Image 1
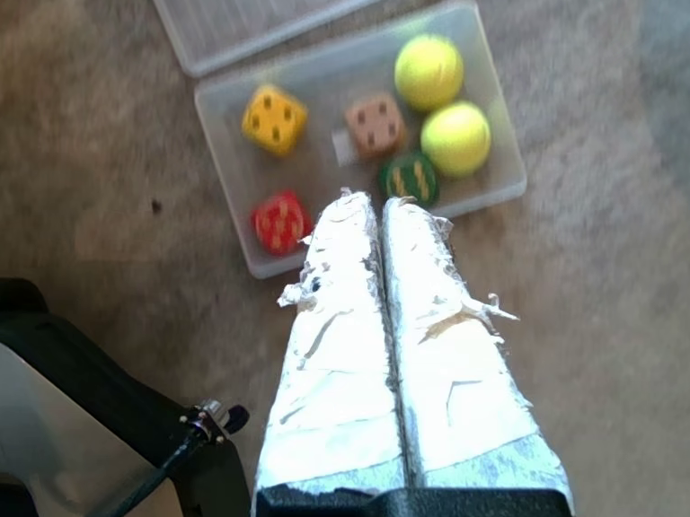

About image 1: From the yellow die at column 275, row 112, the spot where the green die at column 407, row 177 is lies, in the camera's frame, 0.13 metres to the right, 0.06 metres down and 0.00 metres forward.
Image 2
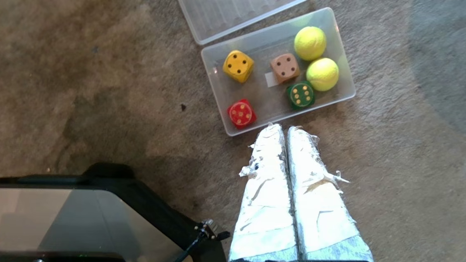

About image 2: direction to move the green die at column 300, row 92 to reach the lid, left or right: left
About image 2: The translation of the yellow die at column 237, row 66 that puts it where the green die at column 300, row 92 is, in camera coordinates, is 0.13 metres to the right, 0.05 metres down and 0.00 metres forward.
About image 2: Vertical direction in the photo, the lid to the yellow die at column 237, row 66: down.
